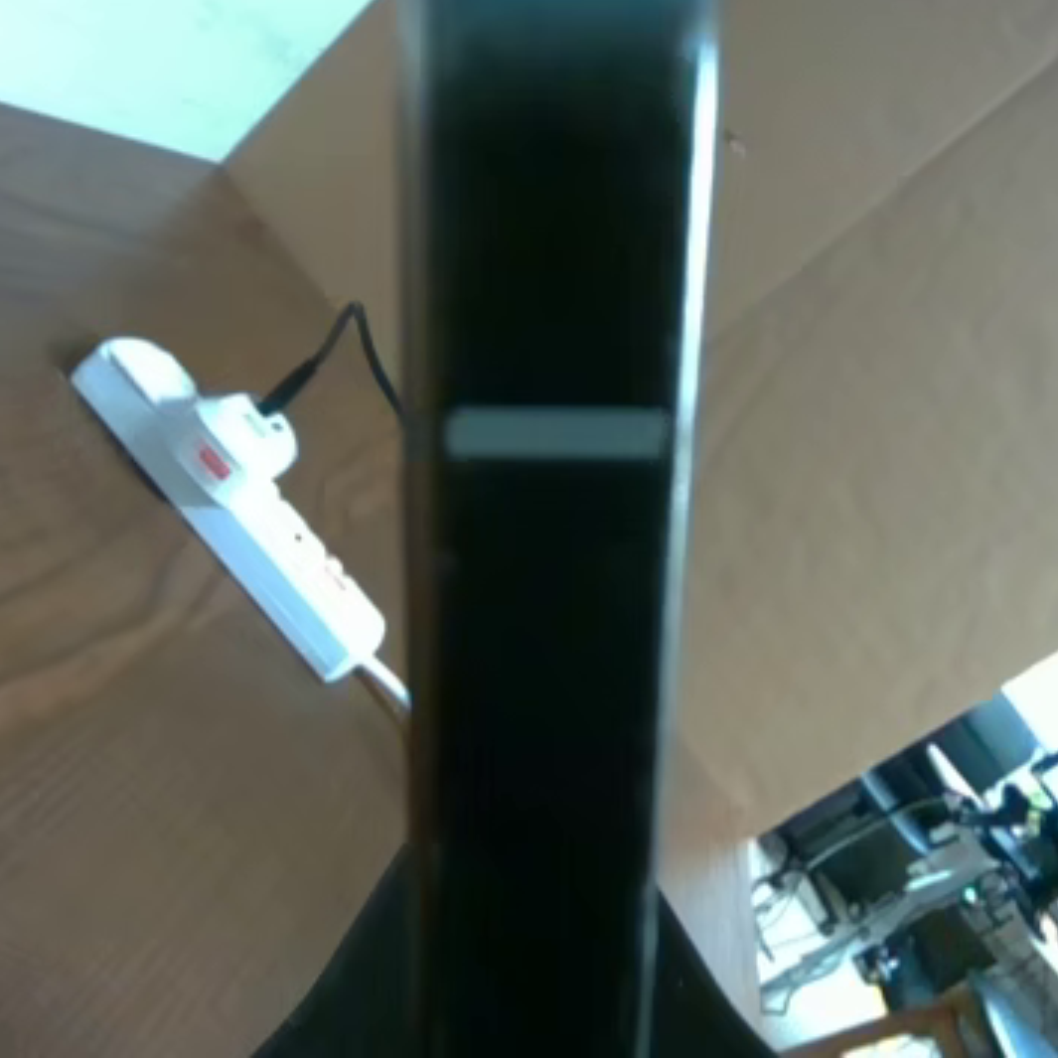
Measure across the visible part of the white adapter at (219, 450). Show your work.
Actual size ≈ 20.4 cm
Opposite edges: (123, 338), (381, 639)
Size in pixels = √((381 - 123)² + (639 - 338)²) = 396 px
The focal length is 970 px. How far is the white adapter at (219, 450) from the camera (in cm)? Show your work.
Distance from the camera = focal length · actual size / size in pixels = 970 · 20.4 / 396 = 50.0 cm
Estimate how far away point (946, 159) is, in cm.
76.1
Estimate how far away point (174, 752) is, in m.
0.383
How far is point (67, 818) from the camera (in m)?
0.323
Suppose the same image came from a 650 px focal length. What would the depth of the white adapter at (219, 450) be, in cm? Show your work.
Distance from the camera = focal length · actual size / size in pixels = 650 · 20.4 / 396 = 33.5 cm
